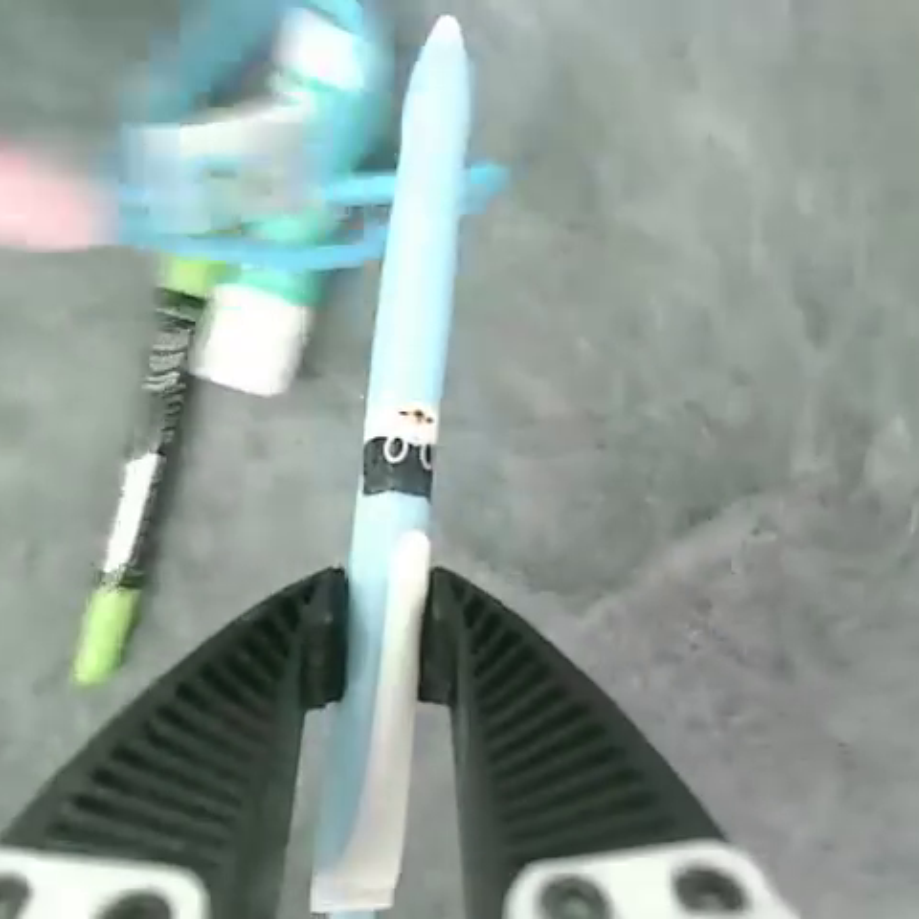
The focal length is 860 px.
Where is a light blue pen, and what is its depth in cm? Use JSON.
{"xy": [358, 847], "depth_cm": 12.8}
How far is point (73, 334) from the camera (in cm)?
21.0
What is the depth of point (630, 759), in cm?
9.3
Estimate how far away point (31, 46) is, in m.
0.20
